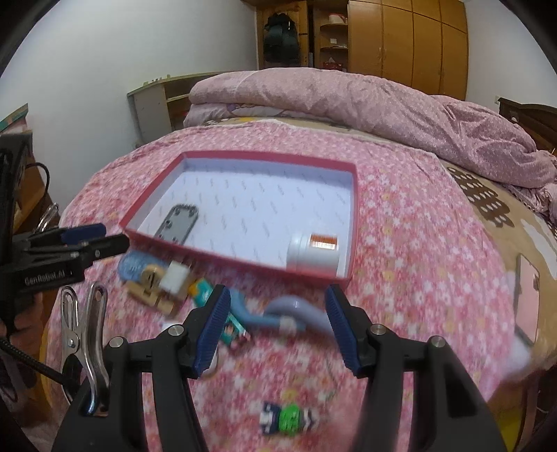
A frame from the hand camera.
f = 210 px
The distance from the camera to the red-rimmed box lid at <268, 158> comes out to 30.4 cm.
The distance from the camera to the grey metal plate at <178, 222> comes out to 25.3 cm.
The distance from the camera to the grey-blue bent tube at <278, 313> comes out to 16.4 cm.
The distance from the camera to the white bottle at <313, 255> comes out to 17.4 cm.
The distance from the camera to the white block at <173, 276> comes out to 18.4 cm.
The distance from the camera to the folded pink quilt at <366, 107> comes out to 58.3 cm.
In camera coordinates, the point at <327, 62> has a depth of 231.8 cm.
